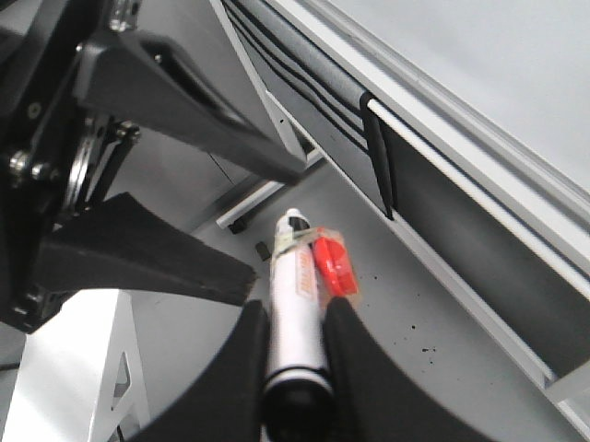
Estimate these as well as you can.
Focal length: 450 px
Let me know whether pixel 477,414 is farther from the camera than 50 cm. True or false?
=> true
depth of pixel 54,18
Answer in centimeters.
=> Somewhere near 13.3 cm.
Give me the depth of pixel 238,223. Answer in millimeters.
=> The depth is 1237 mm.
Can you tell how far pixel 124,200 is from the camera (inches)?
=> Looks like 7.2 in.
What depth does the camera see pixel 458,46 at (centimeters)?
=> Pixel 458,46 sits about 27.0 cm away.
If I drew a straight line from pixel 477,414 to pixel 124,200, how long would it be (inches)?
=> Somewhere around 36.2 in.
